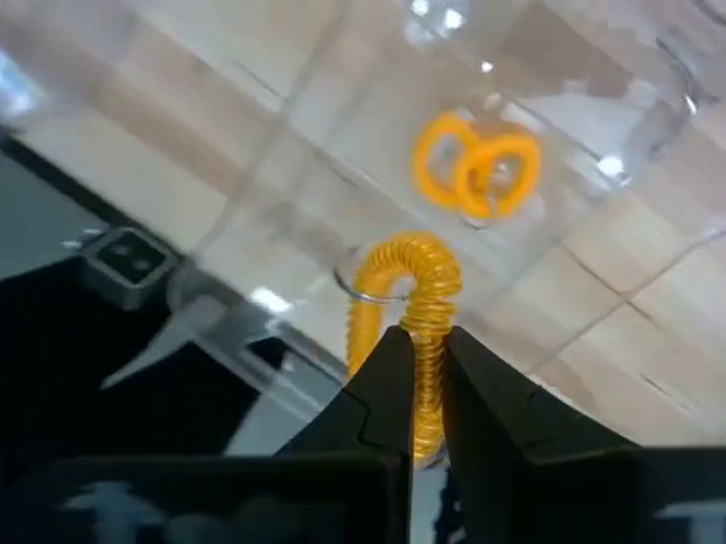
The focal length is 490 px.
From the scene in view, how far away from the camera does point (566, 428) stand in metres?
0.062

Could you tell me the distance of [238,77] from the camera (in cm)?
30.1

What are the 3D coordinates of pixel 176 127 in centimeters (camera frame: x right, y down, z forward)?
(-12.4, -9.6, 33.2)

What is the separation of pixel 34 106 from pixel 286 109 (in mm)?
196

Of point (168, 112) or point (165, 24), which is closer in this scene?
point (165, 24)

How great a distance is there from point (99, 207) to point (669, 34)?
15.27 inches

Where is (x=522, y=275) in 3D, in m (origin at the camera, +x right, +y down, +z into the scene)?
(0.102, 0.002, 0.309)

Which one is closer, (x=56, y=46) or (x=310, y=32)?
(x=310, y=32)

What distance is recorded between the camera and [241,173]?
0.334m

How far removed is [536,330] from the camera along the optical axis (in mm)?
325

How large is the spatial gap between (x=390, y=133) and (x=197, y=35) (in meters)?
0.130

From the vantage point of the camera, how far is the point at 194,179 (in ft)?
1.139

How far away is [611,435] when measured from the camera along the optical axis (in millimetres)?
59

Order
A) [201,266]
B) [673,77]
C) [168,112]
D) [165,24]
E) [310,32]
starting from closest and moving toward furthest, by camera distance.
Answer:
1. [673,77]
2. [310,32]
3. [165,24]
4. [168,112]
5. [201,266]

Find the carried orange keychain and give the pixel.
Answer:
(410,309)

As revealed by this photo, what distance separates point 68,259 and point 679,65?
389 millimetres

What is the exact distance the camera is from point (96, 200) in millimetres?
383

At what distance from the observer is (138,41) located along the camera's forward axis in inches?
12.20
